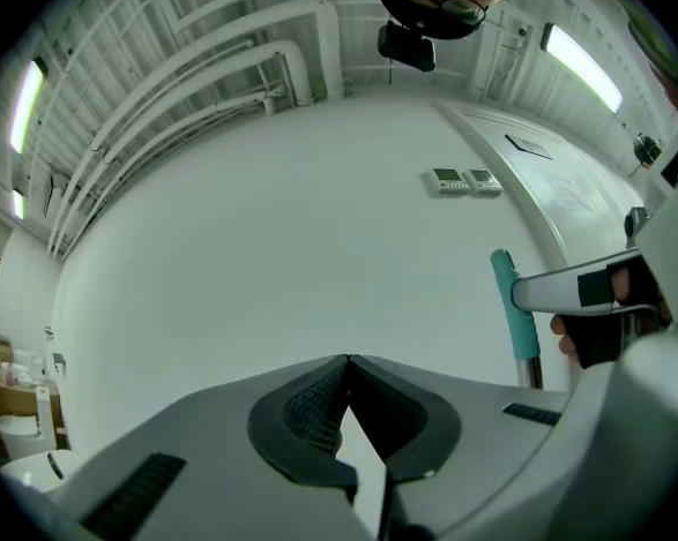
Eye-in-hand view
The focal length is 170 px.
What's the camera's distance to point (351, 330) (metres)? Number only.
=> 0.265
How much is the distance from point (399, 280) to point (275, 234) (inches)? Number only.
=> 10.6
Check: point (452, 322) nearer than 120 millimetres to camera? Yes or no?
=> No
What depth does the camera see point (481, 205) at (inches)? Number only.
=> 13.4
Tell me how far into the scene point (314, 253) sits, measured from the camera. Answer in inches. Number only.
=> 13.1
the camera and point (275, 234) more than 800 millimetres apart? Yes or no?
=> No
